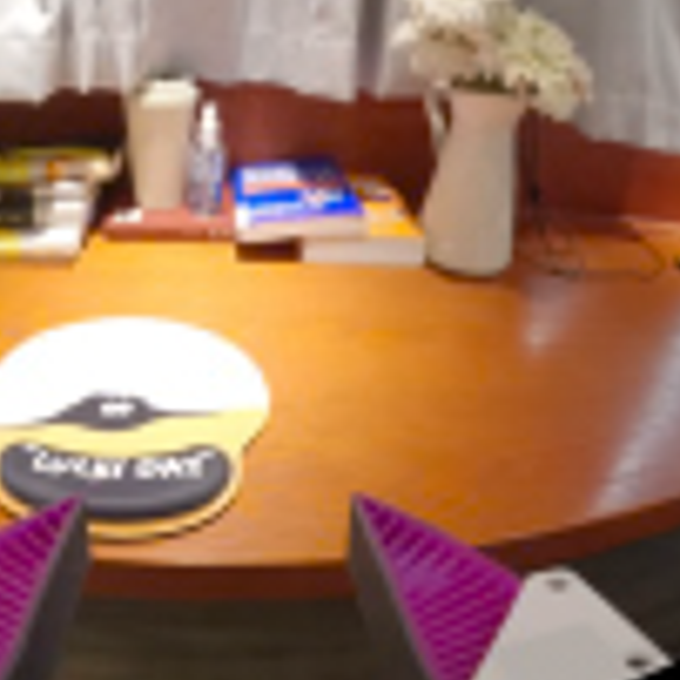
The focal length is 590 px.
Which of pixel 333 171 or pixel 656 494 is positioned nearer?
pixel 656 494

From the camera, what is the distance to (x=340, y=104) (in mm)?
804

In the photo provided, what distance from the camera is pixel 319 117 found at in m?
0.808

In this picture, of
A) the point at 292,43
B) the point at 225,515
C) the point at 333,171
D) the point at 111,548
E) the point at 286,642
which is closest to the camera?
the point at 111,548

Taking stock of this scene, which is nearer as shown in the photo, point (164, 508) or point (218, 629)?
point (164, 508)

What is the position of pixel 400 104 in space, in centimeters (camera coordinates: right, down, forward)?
(10.1, -34.1, 82.0)

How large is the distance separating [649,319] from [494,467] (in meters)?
0.378

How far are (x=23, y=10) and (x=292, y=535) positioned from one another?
54.7 centimetres

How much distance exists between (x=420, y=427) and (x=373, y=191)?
0.423 m

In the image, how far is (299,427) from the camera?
453mm

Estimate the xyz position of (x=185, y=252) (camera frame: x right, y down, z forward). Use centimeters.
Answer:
(-18.0, -10.3, 67.1)

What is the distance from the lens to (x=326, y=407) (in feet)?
1.566

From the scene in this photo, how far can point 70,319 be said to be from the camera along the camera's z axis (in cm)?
52.5

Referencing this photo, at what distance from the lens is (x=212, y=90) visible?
75.6cm

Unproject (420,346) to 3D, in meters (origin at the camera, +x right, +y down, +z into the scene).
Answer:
(0.079, 0.007, 0.568)

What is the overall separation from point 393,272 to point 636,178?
599 mm

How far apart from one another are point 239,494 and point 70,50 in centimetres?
48.0

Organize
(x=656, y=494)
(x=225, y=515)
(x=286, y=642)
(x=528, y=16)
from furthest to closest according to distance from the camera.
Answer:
(x=286, y=642) > (x=528, y=16) > (x=656, y=494) > (x=225, y=515)

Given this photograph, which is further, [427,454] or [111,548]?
[427,454]

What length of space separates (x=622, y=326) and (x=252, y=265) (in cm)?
45.2

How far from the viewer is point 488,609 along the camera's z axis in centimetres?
10.5

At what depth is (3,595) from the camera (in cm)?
9.5

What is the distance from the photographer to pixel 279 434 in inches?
17.44
